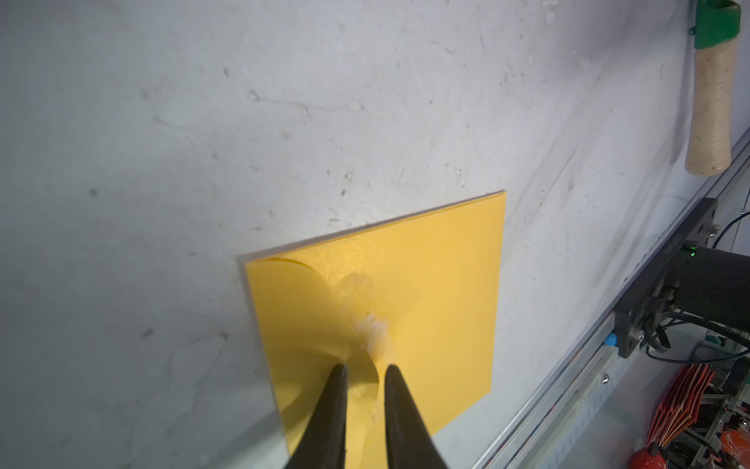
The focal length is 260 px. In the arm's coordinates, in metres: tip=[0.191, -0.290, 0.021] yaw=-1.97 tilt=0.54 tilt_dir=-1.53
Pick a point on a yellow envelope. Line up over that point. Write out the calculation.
Yellow envelope: pixel (426, 284)
Spot straight below the gripper: (363, 371)
Offset right in the picture ≈ 0.030 m
Offset up in the picture ≈ 0.026 m
Picture right, in the arm's axes = (cos(yaw), sin(yaw)) = (cos(-1.97), sin(-1.97)) = (-0.389, -0.921)
Picture up, in the arm's axes = (-sin(yaw), cos(yaw)) = (0.921, -0.389)
Move = offset right × picture right + offset up × picture up = 0.030 × (-0.389, -0.921) + 0.026 × (0.921, -0.389) = (0.012, -0.038) m
New position = tip + move = (0.191, -0.290) + (0.012, -0.038) = (0.203, -0.328) m
Length of the move = √(0.012² + (-0.038)²) = 0.040 m
Already lined up (within 0.02 m)? 0.040 ≥ 0.02, so no
